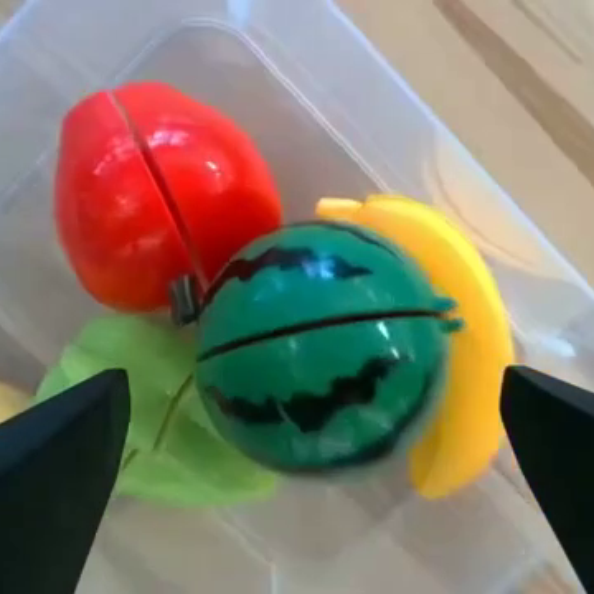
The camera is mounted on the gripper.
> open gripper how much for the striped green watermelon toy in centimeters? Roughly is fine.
6 centimetres
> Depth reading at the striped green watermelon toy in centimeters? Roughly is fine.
11 centimetres
